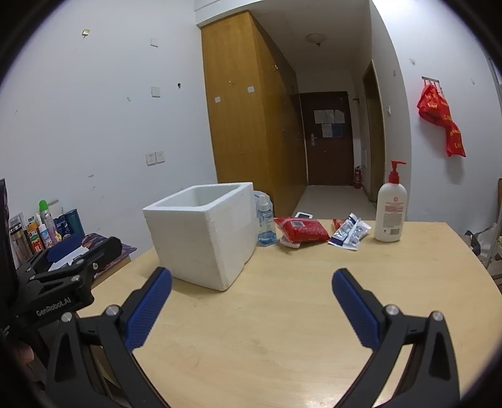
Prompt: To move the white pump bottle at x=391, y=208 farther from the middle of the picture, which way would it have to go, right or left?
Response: right

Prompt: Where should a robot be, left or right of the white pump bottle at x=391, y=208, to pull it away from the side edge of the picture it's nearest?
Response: left

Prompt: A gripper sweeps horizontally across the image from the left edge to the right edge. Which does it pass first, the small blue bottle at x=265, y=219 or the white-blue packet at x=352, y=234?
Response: the small blue bottle

